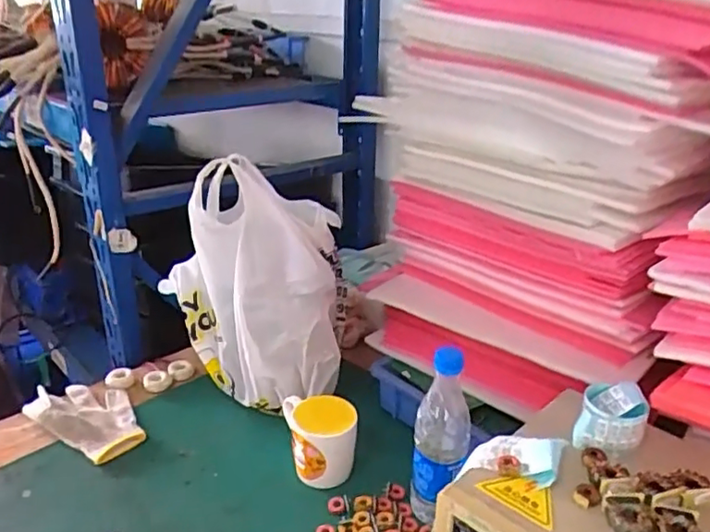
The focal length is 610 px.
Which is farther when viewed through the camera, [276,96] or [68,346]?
[68,346]

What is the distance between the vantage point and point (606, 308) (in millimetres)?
788

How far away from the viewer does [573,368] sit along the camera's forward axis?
816 millimetres

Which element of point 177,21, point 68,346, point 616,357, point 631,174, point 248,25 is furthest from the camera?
point 68,346

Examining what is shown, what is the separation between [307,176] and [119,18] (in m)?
0.453

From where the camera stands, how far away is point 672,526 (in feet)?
1.735

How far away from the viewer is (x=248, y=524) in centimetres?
76.7

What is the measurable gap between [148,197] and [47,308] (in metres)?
0.622

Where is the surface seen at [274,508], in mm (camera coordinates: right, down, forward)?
(-104, 311, 787)

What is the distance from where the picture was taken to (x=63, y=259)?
1345 mm

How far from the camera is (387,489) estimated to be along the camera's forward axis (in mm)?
788

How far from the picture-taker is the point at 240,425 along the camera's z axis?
91.1 cm

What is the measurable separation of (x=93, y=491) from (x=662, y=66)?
83.8 cm

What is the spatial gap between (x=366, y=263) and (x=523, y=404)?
0.533 m

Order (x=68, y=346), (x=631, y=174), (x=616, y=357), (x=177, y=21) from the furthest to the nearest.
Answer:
(x=68, y=346) → (x=177, y=21) → (x=616, y=357) → (x=631, y=174)

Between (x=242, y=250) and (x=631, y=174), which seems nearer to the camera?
(x=631, y=174)

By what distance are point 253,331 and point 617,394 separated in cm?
46.6

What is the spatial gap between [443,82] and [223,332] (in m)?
0.476

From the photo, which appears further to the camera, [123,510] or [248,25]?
[248,25]

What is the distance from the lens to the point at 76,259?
4.418 feet

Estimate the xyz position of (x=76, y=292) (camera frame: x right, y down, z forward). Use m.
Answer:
(-0.635, 0.060, 1.397)

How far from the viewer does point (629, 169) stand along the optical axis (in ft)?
2.322

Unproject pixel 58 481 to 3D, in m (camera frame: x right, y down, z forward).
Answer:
(-0.391, 0.285, 0.809)
